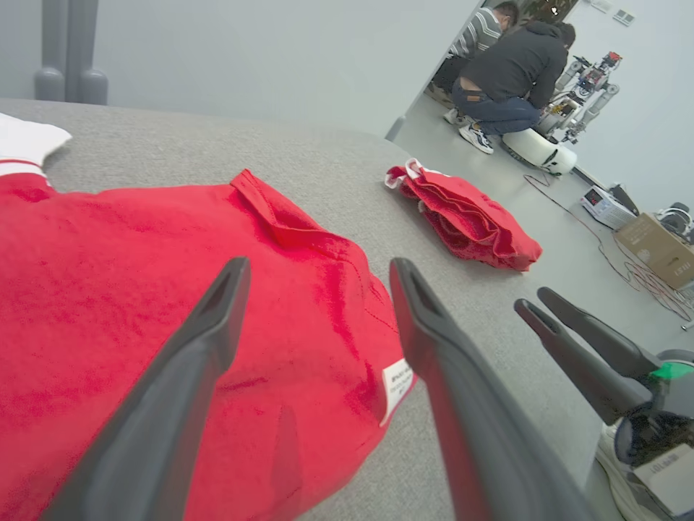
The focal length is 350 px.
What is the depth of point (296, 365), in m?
0.159
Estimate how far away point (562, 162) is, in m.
2.539
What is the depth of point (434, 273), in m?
0.342
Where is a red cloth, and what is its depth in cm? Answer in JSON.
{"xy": [27, 290], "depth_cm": 12.9}
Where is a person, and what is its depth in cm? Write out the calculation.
Pixel: (512, 65)
Edge pixels: (491, 46), (540, 115)
Span in the image = √((540 - 491)² + (115 - 46)²) = 85 px
True span ≈ 52.6 cm
Distance from the camera = focal length · true span / span in the image = 350 · 52.6 / 85 = 216.6 cm
